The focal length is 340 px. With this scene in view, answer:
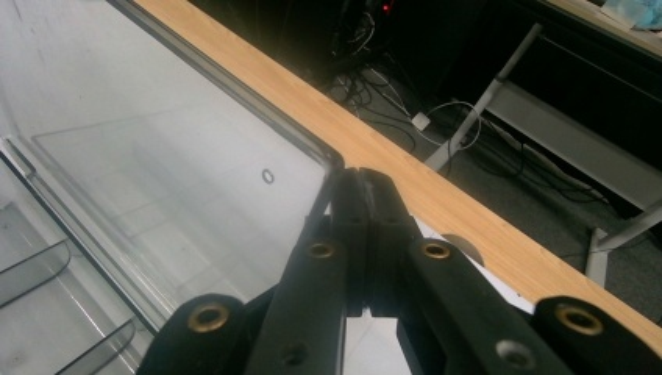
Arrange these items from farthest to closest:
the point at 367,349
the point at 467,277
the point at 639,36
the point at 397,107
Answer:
1. the point at 397,107
2. the point at 639,36
3. the point at 367,349
4. the point at 467,277

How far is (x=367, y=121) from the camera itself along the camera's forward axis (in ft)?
5.170

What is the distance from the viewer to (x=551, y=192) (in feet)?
5.211

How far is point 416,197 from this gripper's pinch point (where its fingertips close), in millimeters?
237

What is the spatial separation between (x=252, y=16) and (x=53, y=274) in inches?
56.22

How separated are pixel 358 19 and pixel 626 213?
60.96 inches

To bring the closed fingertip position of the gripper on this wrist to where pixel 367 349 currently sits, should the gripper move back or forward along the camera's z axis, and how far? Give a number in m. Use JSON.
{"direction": "forward", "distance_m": 0.094}

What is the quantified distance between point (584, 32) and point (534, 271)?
2.256 feet

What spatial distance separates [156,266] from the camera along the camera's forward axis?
0.195 meters

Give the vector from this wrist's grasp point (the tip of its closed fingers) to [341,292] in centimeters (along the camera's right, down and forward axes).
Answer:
(-0.7, 1.2, -5.2)

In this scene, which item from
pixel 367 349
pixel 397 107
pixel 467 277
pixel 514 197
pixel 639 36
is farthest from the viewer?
pixel 397 107

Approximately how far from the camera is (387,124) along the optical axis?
1.608 metres

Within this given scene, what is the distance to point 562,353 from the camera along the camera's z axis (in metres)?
0.052

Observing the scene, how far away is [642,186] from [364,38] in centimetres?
132.5

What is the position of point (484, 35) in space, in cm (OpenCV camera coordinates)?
(59.5, -58.6, 130.0)

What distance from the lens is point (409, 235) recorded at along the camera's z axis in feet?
0.261

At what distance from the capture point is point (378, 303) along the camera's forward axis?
0.082m

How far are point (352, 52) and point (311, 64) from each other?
284 mm

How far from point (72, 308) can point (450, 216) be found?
29.9 cm

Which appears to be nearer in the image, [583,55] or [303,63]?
[583,55]

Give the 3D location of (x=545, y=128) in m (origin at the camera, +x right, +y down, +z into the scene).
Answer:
(0.860, -0.233, 1.348)

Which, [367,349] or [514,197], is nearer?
[367,349]

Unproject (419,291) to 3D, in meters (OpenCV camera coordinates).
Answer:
(0.017, 0.020, 0.065)

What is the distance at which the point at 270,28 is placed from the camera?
4.771 ft

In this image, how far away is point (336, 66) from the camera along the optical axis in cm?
168.2

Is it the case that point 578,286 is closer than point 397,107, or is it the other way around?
point 578,286

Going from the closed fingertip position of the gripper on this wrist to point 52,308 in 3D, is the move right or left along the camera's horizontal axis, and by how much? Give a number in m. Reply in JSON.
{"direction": "left", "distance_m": 0.153}
